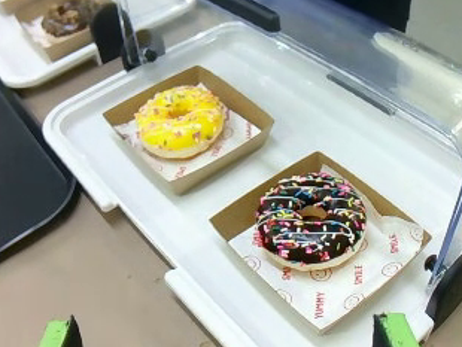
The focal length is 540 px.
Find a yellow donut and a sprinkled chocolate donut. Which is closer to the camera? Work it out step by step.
Yellow donut: pixel (179, 124), depth: about 53.9 cm
Sprinkled chocolate donut: pixel (312, 215), depth: about 44.5 cm
Comparison: 44.5 < 53.9
Closer: sprinkled chocolate donut
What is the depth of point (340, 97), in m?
0.597
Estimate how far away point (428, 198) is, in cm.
49.4
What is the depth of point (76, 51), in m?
0.673
